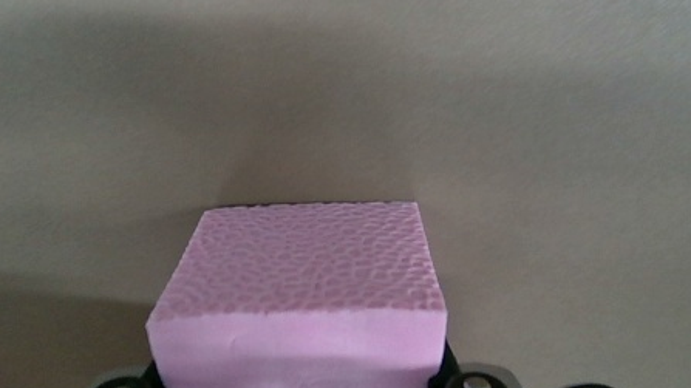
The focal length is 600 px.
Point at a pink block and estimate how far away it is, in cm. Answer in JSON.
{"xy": [296, 326], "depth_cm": 11.1}
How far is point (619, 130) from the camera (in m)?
0.167
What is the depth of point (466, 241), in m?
0.174
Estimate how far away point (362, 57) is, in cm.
16.4
